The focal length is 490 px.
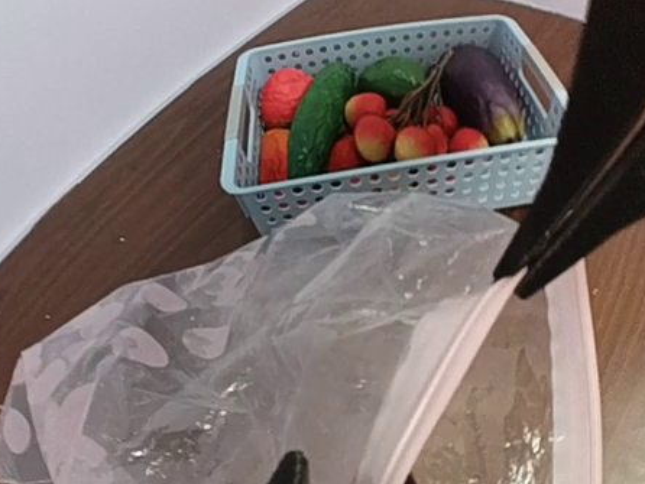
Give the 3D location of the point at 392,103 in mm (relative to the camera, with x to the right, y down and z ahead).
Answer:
(68, -135, 457)

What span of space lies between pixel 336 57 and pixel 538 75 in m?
0.21

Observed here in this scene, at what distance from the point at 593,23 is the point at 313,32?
0.64 meters

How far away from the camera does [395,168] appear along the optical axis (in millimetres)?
350

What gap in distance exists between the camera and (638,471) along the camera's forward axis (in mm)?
259

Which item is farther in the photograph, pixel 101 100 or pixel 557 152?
pixel 101 100

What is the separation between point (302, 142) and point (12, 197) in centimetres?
37.1

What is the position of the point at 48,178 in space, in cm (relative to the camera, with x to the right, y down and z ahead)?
(-33.8, -7.5, 53.2)

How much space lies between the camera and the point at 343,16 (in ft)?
2.22

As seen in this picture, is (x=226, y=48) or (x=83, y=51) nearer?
(x=83, y=51)

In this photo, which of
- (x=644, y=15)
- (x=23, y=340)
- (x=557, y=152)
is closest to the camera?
(x=644, y=15)

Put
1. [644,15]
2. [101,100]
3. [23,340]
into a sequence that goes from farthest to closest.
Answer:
[101,100] → [23,340] → [644,15]

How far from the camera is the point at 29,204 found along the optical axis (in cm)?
52.3

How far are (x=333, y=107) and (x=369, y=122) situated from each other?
0.04 m

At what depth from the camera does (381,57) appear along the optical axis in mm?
496

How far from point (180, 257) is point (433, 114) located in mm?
273

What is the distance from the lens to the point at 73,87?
20.23 inches

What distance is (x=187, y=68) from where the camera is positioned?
0.64m

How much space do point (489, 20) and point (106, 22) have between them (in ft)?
1.47

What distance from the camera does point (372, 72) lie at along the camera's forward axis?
47.0cm

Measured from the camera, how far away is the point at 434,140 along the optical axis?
1.299 feet

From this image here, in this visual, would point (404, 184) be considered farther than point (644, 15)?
Yes

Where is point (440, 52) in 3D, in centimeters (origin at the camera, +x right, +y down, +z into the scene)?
(12.8, -20.5, 49.1)
